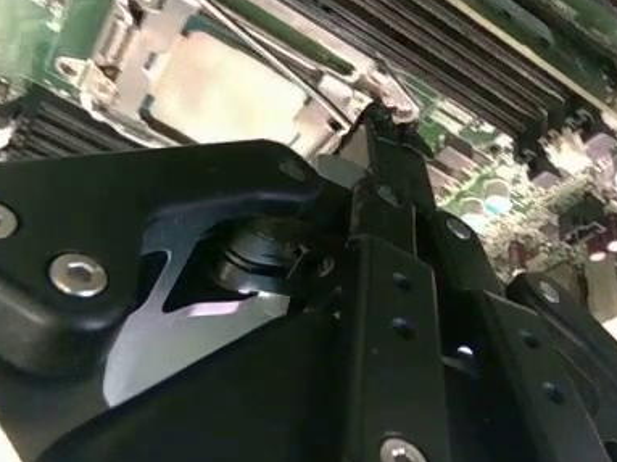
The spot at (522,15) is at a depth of 14.3 cm.
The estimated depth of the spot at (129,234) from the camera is 8.2 cm.
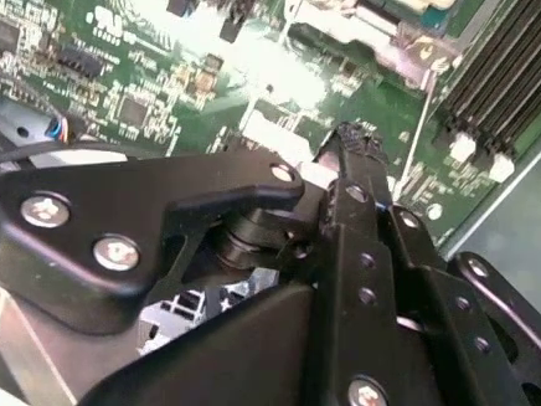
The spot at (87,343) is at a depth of 6.9 cm.
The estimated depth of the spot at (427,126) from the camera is 21.0 cm.
